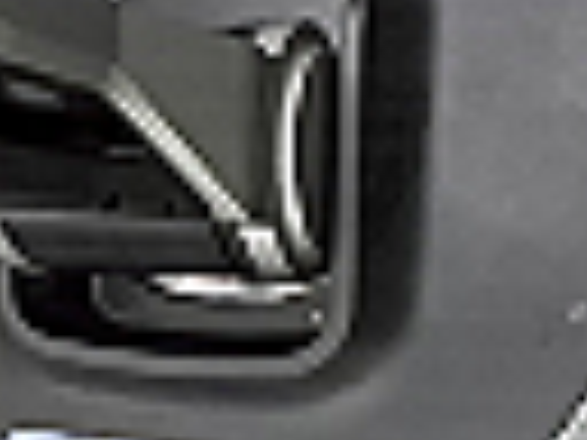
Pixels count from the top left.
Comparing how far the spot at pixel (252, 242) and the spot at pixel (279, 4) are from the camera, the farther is the spot at pixel (279, 4).
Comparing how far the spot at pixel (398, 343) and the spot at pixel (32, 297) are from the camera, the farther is the spot at pixel (32, 297).
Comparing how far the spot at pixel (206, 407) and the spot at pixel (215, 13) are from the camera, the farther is the spot at pixel (215, 13).
